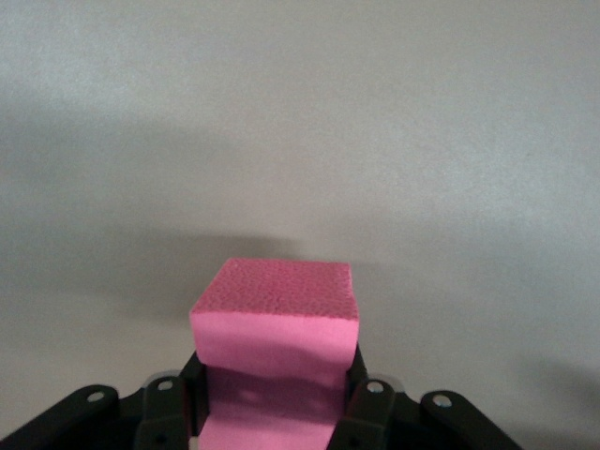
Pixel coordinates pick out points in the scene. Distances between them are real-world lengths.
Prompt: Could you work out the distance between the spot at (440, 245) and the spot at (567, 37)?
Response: 144 mm.

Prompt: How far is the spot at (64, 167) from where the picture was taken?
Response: 219 mm.

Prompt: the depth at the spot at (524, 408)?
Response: 267 mm.

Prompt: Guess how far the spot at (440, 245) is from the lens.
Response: 239 mm.

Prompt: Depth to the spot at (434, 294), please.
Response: 246 mm.

